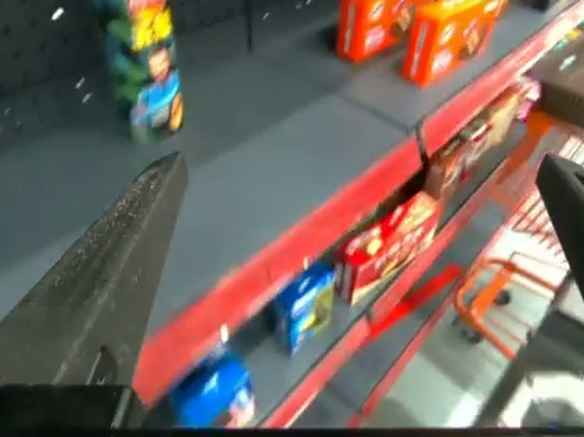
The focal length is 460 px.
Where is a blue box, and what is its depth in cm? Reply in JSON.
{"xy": [303, 303], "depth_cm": 66.2}
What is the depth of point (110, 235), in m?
0.092
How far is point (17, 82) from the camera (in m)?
0.402
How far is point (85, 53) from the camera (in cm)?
44.3
